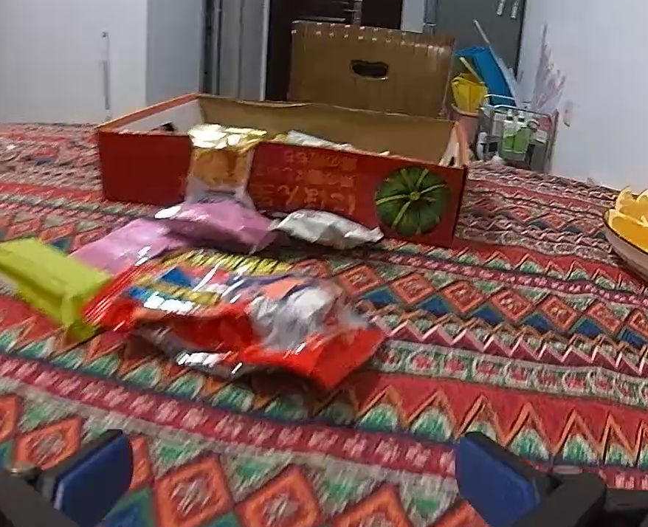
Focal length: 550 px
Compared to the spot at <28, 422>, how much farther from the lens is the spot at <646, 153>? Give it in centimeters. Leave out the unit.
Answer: 87.8
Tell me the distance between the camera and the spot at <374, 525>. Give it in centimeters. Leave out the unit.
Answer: 18.8
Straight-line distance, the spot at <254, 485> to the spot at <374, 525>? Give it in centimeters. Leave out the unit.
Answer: 5.0
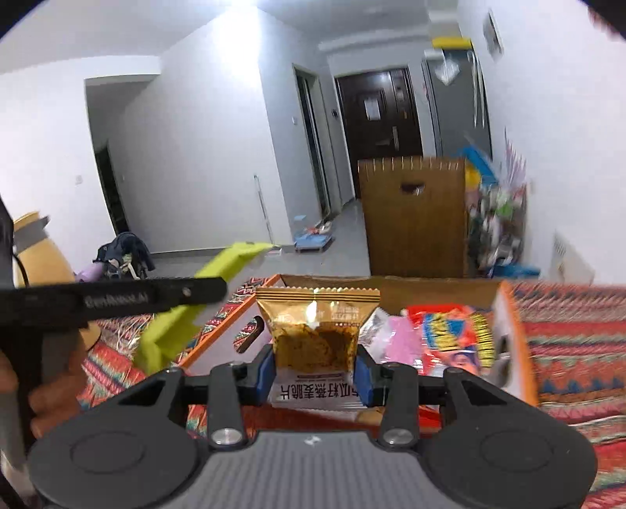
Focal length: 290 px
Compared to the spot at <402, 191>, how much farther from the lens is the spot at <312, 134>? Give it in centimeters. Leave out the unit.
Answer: 233.9
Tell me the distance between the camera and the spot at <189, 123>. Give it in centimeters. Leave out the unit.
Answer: 255.7
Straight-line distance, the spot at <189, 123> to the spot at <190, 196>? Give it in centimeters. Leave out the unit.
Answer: 84.7
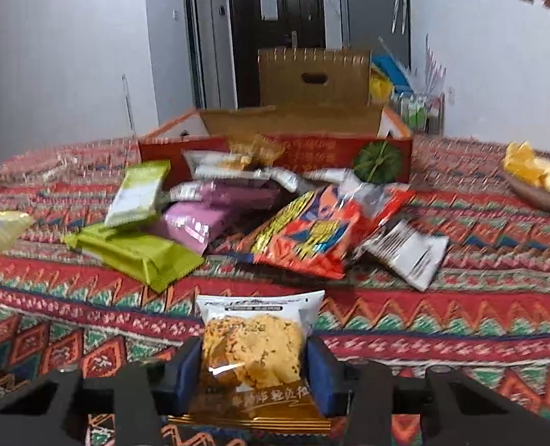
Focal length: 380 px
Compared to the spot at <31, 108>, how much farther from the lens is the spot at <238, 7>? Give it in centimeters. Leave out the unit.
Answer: 135.9
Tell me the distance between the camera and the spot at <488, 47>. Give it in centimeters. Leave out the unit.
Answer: 116.5
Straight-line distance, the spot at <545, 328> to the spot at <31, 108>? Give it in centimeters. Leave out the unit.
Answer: 373.0
